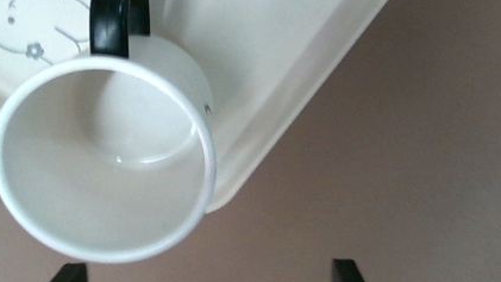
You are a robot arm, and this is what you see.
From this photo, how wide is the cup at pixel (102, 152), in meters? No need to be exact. That'd be about 0.09 meters.
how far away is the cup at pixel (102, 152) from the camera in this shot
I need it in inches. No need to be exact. Roughly 11 inches.
